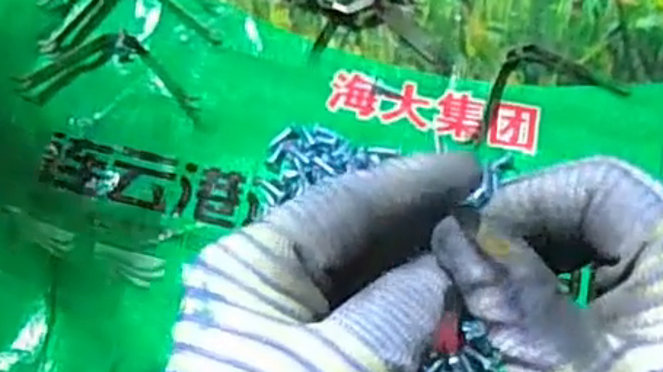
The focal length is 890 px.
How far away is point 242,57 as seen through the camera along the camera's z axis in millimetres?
403

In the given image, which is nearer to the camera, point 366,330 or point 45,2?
point 366,330

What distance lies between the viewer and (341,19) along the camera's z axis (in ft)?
1.358

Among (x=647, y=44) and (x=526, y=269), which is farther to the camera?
(x=647, y=44)

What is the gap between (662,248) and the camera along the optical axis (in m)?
0.246

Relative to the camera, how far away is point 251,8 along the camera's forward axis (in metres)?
0.413

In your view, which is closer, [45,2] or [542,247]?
[542,247]

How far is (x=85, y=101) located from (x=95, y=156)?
0.027 m

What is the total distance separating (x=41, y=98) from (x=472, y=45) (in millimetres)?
195

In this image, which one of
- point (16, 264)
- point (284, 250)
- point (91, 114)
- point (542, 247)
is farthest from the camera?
point (91, 114)

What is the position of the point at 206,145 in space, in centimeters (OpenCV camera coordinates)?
(-5.5, -1.8, 38.6)

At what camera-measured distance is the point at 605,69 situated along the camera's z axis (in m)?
0.409

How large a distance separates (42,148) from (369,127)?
0.140 metres

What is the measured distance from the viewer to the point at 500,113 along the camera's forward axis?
15.94 inches

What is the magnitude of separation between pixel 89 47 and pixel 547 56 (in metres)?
0.207

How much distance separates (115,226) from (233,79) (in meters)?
0.086

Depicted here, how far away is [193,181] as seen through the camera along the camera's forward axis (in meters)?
0.380

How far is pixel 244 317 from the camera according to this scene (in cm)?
23.5

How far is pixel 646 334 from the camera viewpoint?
9.73 inches

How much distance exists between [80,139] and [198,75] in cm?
5.9

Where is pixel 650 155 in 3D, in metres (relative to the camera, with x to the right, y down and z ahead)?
(0.139, -0.013, 0.398)

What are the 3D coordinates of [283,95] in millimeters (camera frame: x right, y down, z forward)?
(-22, -40, 397)

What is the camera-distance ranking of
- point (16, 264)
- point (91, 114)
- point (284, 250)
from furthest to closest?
point (91, 114) > point (16, 264) > point (284, 250)
